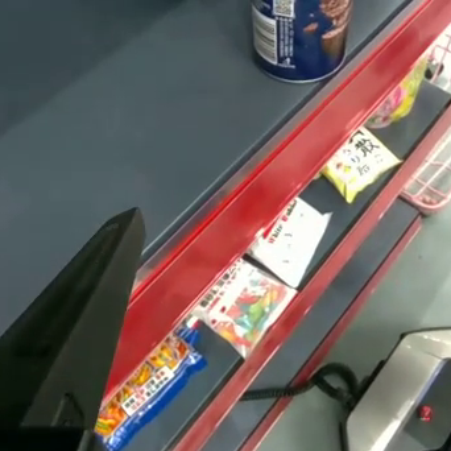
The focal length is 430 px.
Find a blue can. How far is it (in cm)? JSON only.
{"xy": [298, 25], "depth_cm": 25.7}
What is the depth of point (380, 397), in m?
0.88
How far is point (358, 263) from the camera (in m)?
1.10
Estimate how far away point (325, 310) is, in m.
1.04
